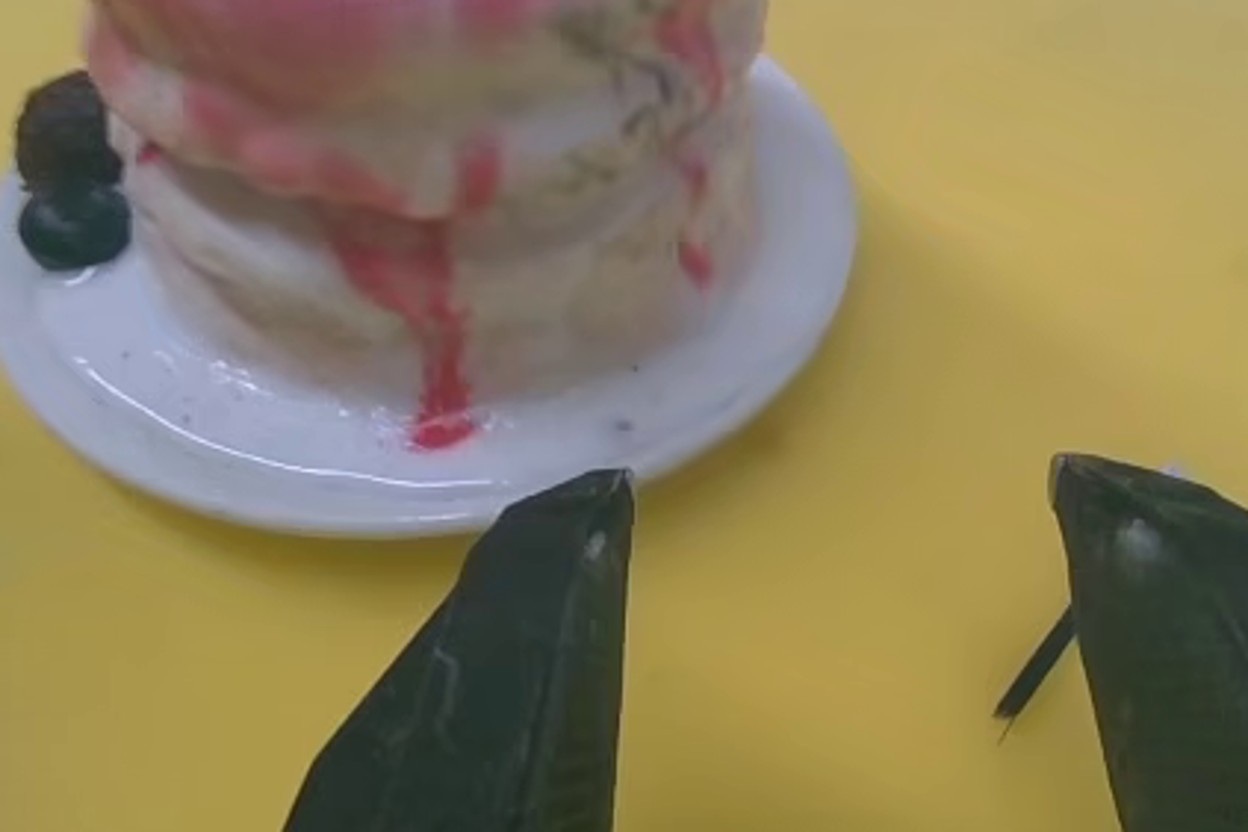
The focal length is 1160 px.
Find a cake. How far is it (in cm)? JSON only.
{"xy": [432, 134], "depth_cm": 11.4}
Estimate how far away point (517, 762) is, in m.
0.062
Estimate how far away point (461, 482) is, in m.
0.137
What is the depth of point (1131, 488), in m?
0.086
